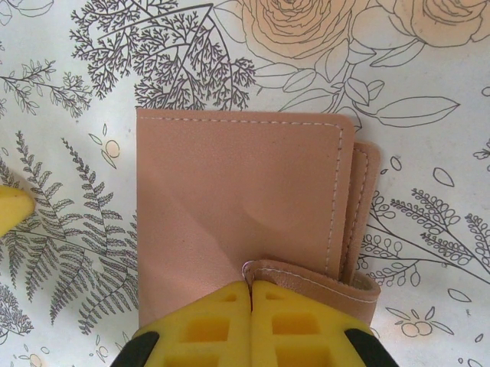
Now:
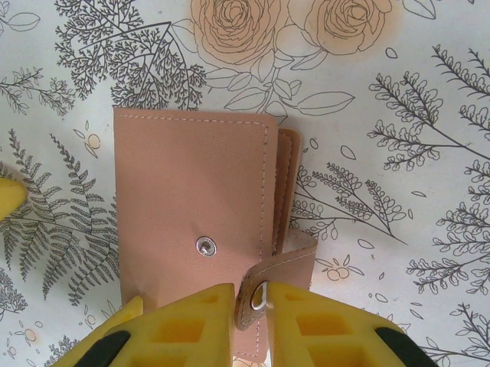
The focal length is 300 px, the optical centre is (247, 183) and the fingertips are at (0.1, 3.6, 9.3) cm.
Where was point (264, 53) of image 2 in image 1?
[335, 44]
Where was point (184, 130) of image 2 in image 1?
[229, 134]
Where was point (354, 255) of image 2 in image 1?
[442, 308]
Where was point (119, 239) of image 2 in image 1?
[138, 264]
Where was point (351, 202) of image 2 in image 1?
[443, 241]
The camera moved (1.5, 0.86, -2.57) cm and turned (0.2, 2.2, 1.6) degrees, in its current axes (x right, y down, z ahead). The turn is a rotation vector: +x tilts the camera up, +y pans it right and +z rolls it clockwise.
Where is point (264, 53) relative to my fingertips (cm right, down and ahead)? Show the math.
In image 1: (335, 44)
Lens distortion: small
With the camera's turn undone = (335, 44) rotated by (-0.2, -2.2, -1.6) degrees = (319, 44)
Disparity in x = 319 - 264 = 55 px
Pixels from centre = 319 - 247 = 72 px
Depth = (focal length · move right - pixels from centre · move ahead) / disparity = (300 · 1.5 - 72 · (-2.57)) / 55 = (450 - (-185.04)) / 55 = 635.04 / 55 = 11.5 cm
Right of the camera = (x - centre x) · depth / focal length = (264 - 247) · 11.5 / 300 = 0.7 cm
Down from the camera = (y - centre y) · depth / focal length = (53 - 183) · 11.5 / 300 = -5.0 cm
From the fingertips = (right, down, depth) - fingertips = (0.7, -5.0, 11.5) - (0.1, 3.6, 9.3) = (0.6, -8.6, 2.2) cm
Between the fingers? no
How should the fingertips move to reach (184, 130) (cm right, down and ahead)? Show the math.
In image 1: (229, 134)
Lens distortion: small
With the camera's turn undone = (229, 134) rotated by (-0.2, -2.2, -1.6) degrees = (216, 136)
Disparity in x = 216 - 184 = 32 px
Pixels from centre = 216 - 247 = -31 px
Depth = (focal length · move right - pixels from centre · move ahead) / disparity = (300 · 1.5 - (-31) · (-2.57)) / 32 = (450 - 79.67) / 32 = 370.33 / 32 = 11.6 cm
Right of the camera = (x - centre x) · depth / focal length = (184 - 247) · 11.6 / 300 = -2.4 cm
Down from the camera = (y - centre y) · depth / focal length = (130 - 183) · 11.6 / 300 = -2.0 cm
From the fingertips = (right, down, depth) - fingertips = (-2.4, -2.0, 11.6) - (0.1, 3.6, 9.3) = (-2.5, -5.6, 2.3) cm
Between the fingers? no
